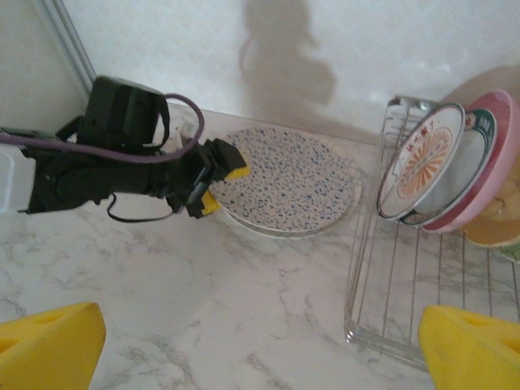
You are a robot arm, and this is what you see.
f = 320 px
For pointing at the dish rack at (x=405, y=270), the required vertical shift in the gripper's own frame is down.
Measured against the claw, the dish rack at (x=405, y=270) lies right.
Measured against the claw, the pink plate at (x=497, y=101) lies right.
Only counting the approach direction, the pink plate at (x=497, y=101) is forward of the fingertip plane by 33.0 cm.
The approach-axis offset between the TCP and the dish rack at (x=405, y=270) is 30.1 cm.
